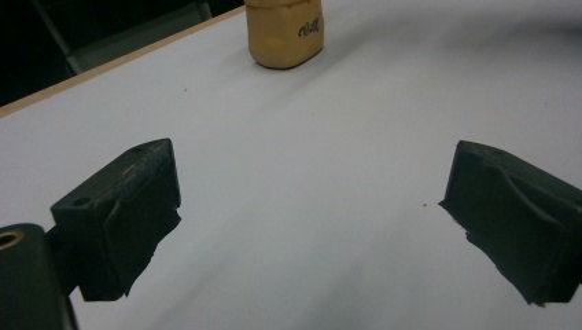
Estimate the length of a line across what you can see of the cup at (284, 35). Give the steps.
Real size ≈ 7.7 cm
Edge pixels: (249, 35), (323, 35)
Size in pixels = 323 - 249 = 74 px
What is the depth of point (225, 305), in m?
0.139
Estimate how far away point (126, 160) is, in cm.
8.2
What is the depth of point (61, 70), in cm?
135.3
